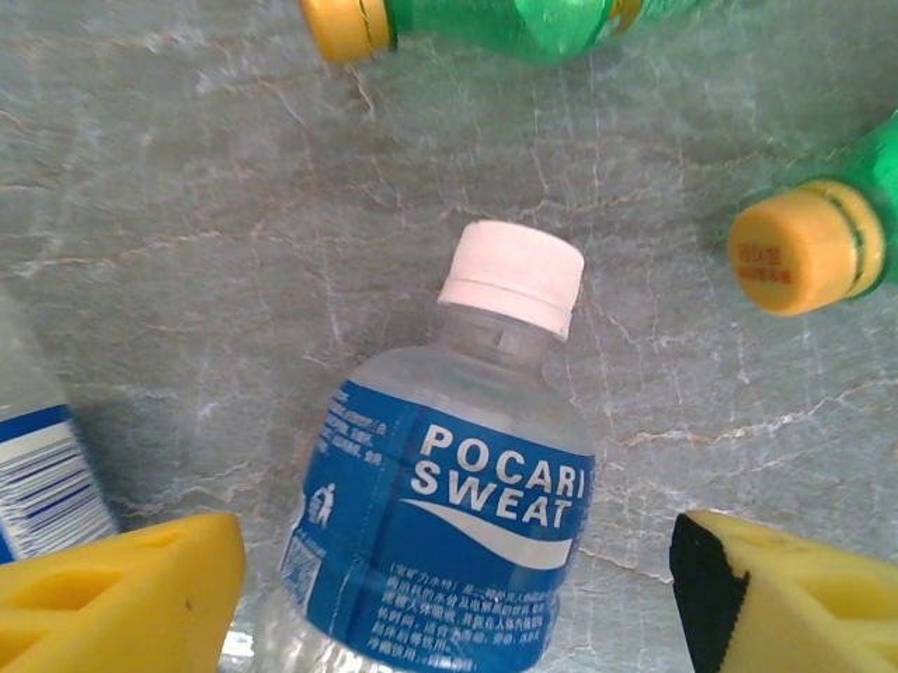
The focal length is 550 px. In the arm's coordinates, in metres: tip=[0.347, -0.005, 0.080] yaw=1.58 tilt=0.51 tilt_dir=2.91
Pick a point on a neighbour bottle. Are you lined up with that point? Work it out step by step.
Neighbour bottle: pixel (42, 477)
Where the gripper would land: (446, 535)
Offset right in the image ≈ -0.083 m
Offset up in the image ≈ 0.008 m
Image right, in the arm's axes = (cos(yaw), sin(yaw)) = (cos(1.58), sin(1.58)) = (-0.009, 1.000)
Image up, in the arm's axes = (-sin(yaw), cos(yaw)) = (-1.000, -0.009)
Move = offset right * image right + offset up * image up = -0.083 * (-0.009, 1.000) + 0.008 * (-1.000, -0.009) = (-0.007, -0.083) m
Target = tip + move = (0.347, -0.005) + (-0.007, -0.083) = (0.340, -0.088) m
Distance to move = sqrt((-0.007)^2 + (-0.083)^2) = 0.083 m
Lined up (within 0.02 m)? 0.083 >= 0.02, so no
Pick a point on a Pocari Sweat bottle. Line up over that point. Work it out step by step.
Pocari Sweat bottle: pixel (463, 463)
Where the gripper would land: (446, 535)
Offset right in the image ≈ 0.004 m
Offset up in the image ≈ 0.012 m
Image right, in the arm's axes = (cos(yaw), sin(yaw)) = (cos(1.58), sin(1.58)) = (-0.009, 1.000)
Image up, in the arm's axes = (-sin(yaw), cos(yaw)) = (-1.000, -0.009)
Move = offset right * image right + offset up * image up = 0.004 * (-0.009, 1.000) + 0.012 * (-1.000, -0.009) = (-0.012, 0.004) m
Target = tip + move = (0.347, -0.005) + (-0.012, 0.004) = (0.335, -0.001) m
Distance to move = sqrt((-0.012)^2 + 0.004^2) = 0.013 m
Lined up before moving (within 0.02 m)? 0.013 < 0.02, so yes
